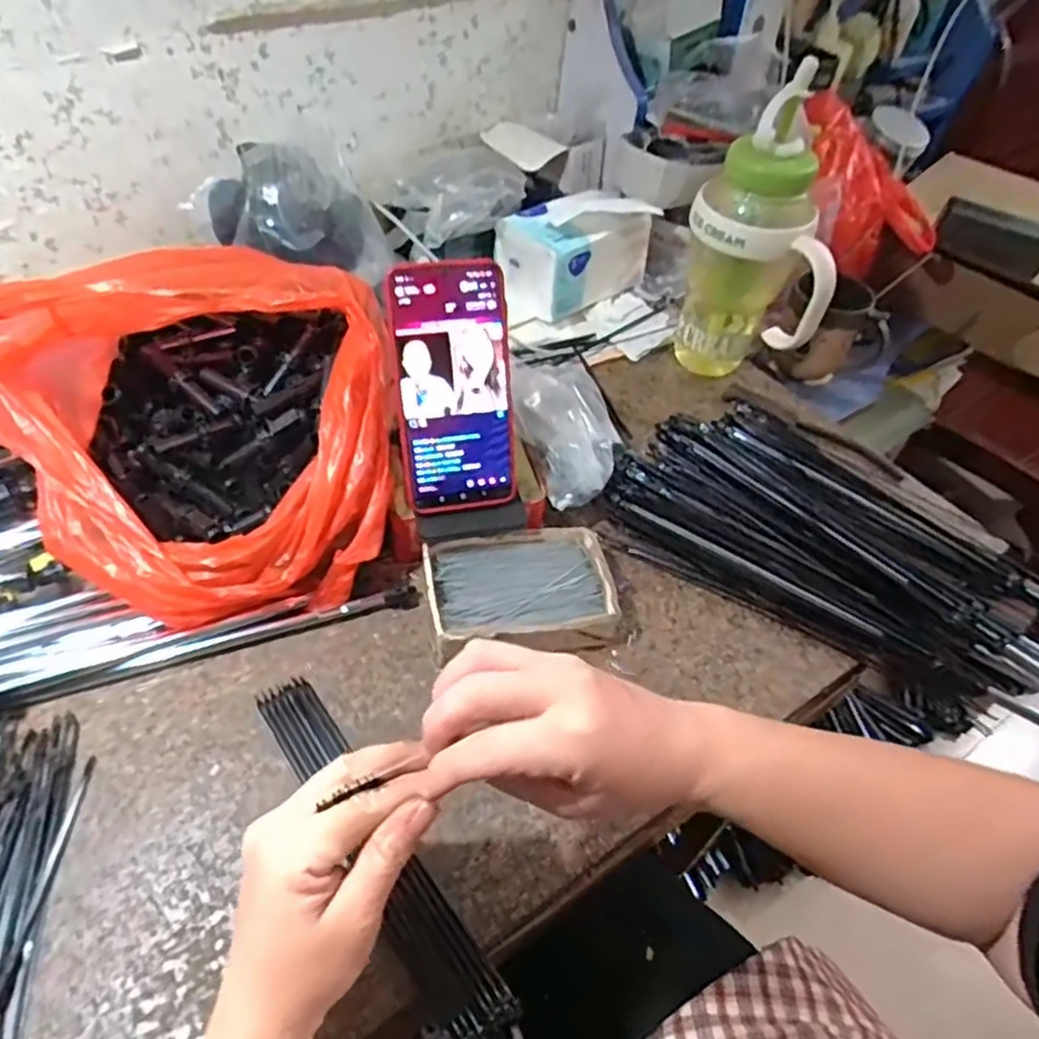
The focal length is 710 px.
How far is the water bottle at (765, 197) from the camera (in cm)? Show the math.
Opposite edges: (807, 56), (770, 349)
Physical span ≈ 26.2 cm
Apparent span = √((807 - 770)² + (349 - 56)²) = 295 px
Distance = focal length · physical span / apparent span = 710 · 26.2 / 295 = 63.1 cm
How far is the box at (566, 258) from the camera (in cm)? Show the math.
Opposite edges: (494, 255), (647, 255)
Physical span ≈ 16.0 cm
Apparent span = 647 - 494 = 153 px
Distance = focal length · physical span / apparent span = 710 · 16.0 / 153 = 74.2 cm
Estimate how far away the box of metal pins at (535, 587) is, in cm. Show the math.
Opposite edges: (429, 608), (616, 585)
Physical span ≈ 13.6 cm
Apparent span = √((616 - 429)² + (608 - 585)²) = 188 px
Distance = focal length · physical span / apparent span = 710 · 13.6 / 188 = 51.4 cm
